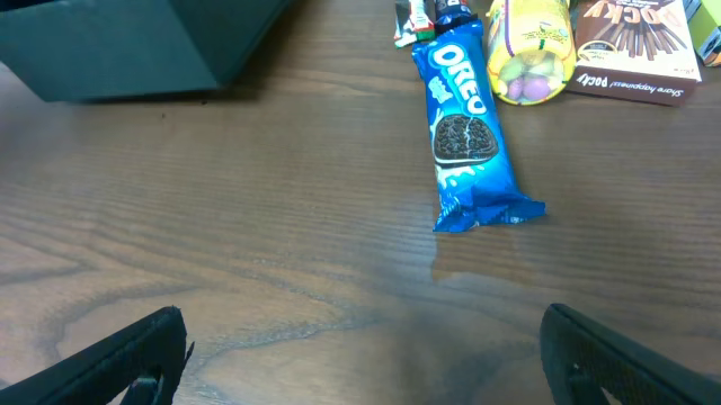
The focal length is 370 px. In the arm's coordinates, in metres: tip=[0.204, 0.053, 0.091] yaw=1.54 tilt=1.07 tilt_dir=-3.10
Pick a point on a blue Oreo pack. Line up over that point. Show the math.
Blue Oreo pack: pixel (484, 200)
Going straight down, the gripper lands at: (387, 396)
Offset right in the picture: about 0.059 m
Offset up in the picture: about 0.089 m
Picture right, in the arm's axes = (cos(yaw), sin(yaw)) = (cos(1.54), sin(1.54)) = (0.031, 1.000)
Picture up, in the arm's axes = (-sin(yaw), cos(yaw)) = (-1.000, 0.031)
Move = offset right * picture right + offset up * picture up = 0.059 * (0.031, 1.000) + 0.089 * (-1.000, 0.031) = (-0.087, 0.062) m
Goal = tip + move = (0.204, 0.053) + (-0.087, 0.062) = (0.117, 0.115) m
Distance to move = sqrt((-0.087)^2 + 0.062^2) = 0.107 m
Lined up before moving (within 0.02 m)? 0.107 >= 0.02, so no
